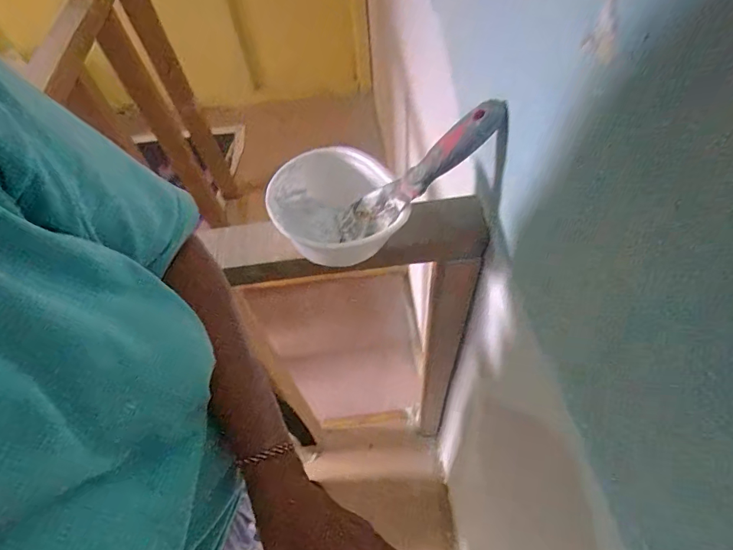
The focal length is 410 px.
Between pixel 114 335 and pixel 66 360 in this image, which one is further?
pixel 114 335

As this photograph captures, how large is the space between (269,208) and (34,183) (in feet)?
0.715

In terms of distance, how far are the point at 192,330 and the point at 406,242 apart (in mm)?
315

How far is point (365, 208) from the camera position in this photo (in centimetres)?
42.9

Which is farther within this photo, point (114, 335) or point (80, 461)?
point (114, 335)

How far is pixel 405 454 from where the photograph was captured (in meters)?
1.183

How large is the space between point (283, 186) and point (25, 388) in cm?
30.5

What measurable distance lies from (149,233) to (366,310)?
47.03 inches

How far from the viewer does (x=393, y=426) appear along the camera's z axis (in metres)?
1.211

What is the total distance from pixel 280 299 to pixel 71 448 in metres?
1.355

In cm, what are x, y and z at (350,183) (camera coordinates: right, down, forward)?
(-1.9, -10.5, 47.4)

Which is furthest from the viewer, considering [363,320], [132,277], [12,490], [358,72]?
[358,72]

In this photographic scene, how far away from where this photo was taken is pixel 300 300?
59.90 inches

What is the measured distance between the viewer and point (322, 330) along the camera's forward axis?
58.63 inches

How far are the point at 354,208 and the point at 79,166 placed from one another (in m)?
0.257

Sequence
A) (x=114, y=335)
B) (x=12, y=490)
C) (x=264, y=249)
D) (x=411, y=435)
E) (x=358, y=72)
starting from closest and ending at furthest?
(x=12, y=490)
(x=114, y=335)
(x=264, y=249)
(x=411, y=435)
(x=358, y=72)

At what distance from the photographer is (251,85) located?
2260mm

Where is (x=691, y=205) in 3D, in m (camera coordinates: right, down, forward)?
(0.338, -0.072, 0.430)

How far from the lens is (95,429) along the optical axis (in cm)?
20.1

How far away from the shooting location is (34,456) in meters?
0.175

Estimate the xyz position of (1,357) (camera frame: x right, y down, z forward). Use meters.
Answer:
(-0.147, 0.033, 0.167)

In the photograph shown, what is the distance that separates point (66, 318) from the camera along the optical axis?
193 millimetres
